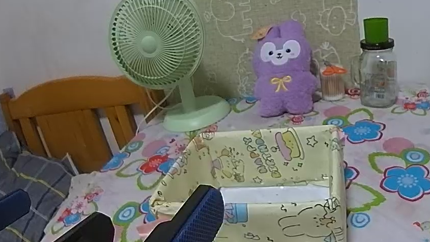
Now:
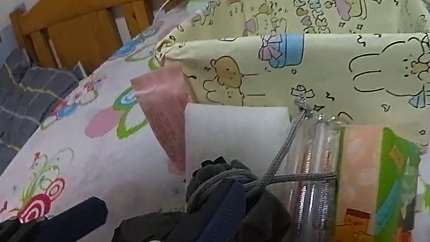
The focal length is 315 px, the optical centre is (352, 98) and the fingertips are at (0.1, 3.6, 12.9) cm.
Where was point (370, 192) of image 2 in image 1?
out of view
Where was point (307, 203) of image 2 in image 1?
out of view
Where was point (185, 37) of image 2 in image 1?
[169, 194]
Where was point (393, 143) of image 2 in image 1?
out of view
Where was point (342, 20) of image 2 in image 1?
[285, 160]
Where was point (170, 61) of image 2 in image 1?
[161, 214]
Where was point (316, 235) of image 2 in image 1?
out of view
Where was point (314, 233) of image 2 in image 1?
out of view
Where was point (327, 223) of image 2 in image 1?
out of view
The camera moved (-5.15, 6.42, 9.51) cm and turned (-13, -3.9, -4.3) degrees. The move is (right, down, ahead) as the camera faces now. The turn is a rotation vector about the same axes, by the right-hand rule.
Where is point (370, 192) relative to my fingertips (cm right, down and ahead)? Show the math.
In image 1: out of view, so can't triangulate
Depth by eye: about 12.7 cm
Right of the camera = (x - centre x) * depth / focal length = (370 - 352) * 12.7 / 315 = 0.7 cm
Down from the camera = (y - centre y) * depth / focal length = (192 - 98) * 12.7 / 315 = 3.8 cm
From the fingertips = (right, down, depth) - fingertips = (0.7, 3.8, 12.7) - (0.1, 3.6, 12.9) = (0.6, 0.2, -0.2) cm
Between the fingers? yes
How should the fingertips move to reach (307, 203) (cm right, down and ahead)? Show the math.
In image 1: out of view, so can't triangulate
Depth by eye: about 14.6 cm
Right of the camera: about -2.2 cm
Down from the camera: about 5.1 cm
From the fingertips = (right, down, depth) - fingertips = (-2.2, 5.1, 14.6) - (0.1, 3.6, 12.9) = (-2.3, 1.5, 1.7) cm
Between the fingers? no
